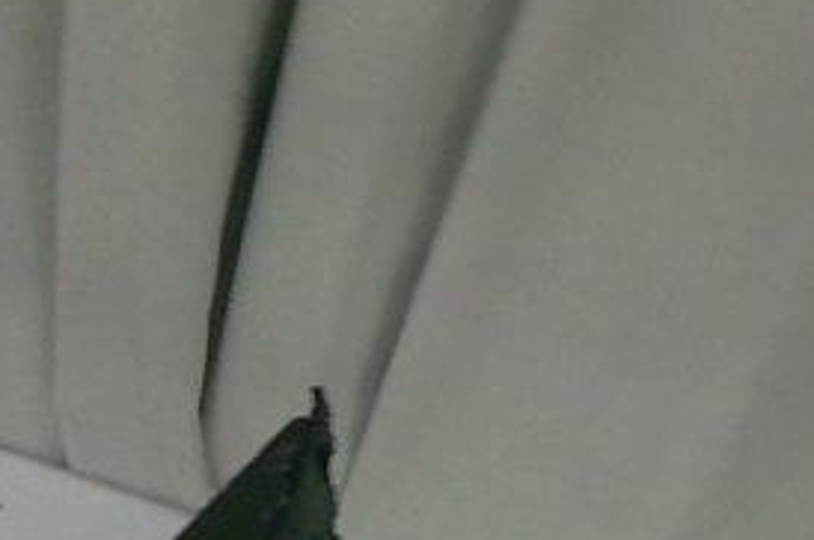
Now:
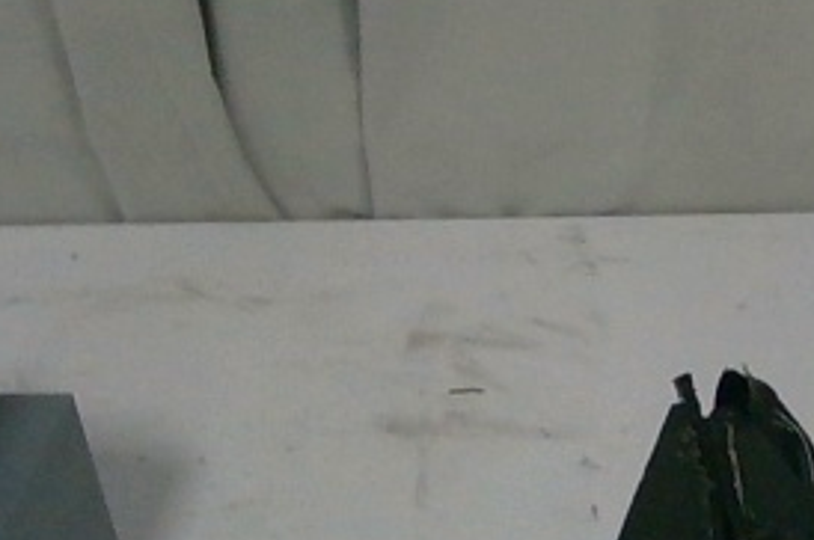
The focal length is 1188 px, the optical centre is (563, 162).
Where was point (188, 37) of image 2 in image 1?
[185, 369]
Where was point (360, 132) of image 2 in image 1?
[339, 494]
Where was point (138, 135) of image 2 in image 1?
[104, 418]
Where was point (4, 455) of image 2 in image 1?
out of view
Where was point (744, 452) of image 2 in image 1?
on the gripper
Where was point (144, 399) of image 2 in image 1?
out of view
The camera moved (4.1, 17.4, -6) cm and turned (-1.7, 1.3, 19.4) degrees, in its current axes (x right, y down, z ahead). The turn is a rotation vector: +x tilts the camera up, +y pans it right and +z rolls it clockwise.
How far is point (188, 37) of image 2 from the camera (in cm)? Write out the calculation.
Match in image 1: (185, 369)
Lens distortion: small
With the camera's turn undone = (185, 369) rotated by (1.7, -1.3, -19.4) degrees = (243, 453)
Parallax in y = 453 − 37 = 416 px
Pixels from centre = 453 − 162 = 291 px
Depth = (focal length × move down − pixels from centre × move ahead) ÷ parallax = (1188 × 17.4 − 291 × (-6)) ÷ 416 = (20671.2 − (-1746)) ÷ 416 = 22417.2 ÷ 416 = 53.9 cm
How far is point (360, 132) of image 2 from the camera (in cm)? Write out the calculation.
Match in image 1: (339, 494)
Lens distortion: small
With the camera's turn undone = (339, 494) rotated by (1.7, -1.3, -19.4) degrees = (430, 518)
Parallax in y = 518 − 132 = 386 px
Pixels from centre = 518 − 162 = 356 px
Depth = (focal length × move down − pixels from centre × move ahead) ÷ parallax = (1188 × 17.4 − 356 × (-6)) ÷ 386 = (20671.2 − (-2136)) ÷ 386 = 22807.2 ÷ 386 = 59.1 cm
